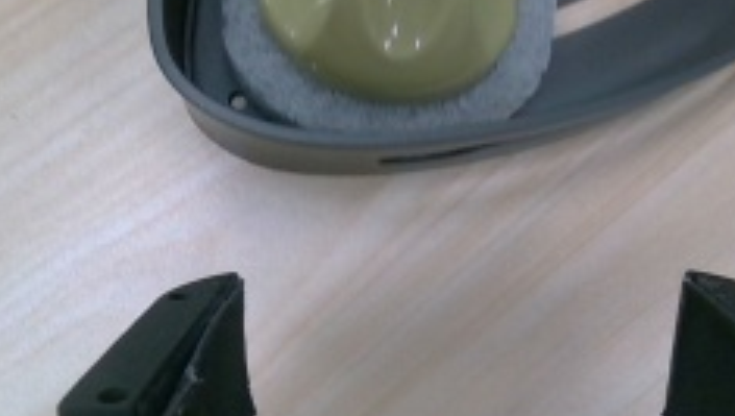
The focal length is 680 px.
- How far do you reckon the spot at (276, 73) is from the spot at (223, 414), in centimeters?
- Approx. 8.8 centimeters.
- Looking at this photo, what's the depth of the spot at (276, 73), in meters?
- Approx. 0.155 meters.
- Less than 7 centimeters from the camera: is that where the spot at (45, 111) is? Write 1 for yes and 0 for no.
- 0
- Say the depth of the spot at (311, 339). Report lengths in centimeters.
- Approx. 17.5 centimeters.
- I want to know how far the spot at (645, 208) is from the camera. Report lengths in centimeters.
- Approx. 18.9 centimeters.
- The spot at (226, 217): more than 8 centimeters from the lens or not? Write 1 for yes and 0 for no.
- 1
